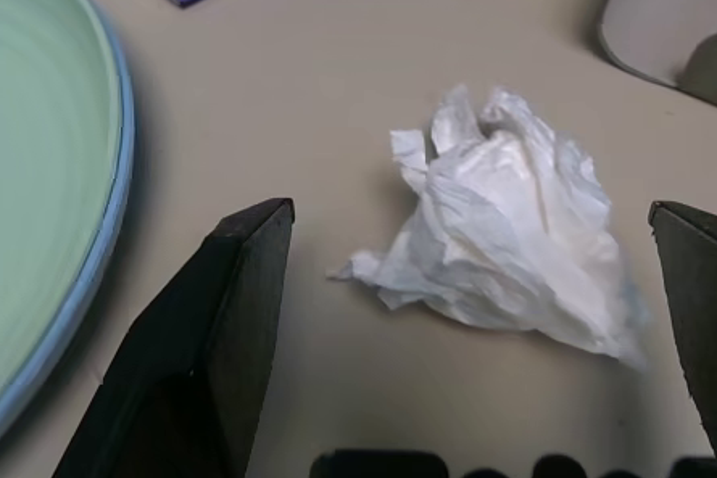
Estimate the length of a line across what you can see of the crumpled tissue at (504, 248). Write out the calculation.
Actual size: about 4.8 cm
Endpoints: (485, 329), (537, 116)
Size in pixels = sqrt((537 - 485)^2 + (329 - 116)^2) = 219 px
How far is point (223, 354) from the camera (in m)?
0.083
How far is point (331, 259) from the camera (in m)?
0.156
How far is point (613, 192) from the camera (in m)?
0.163
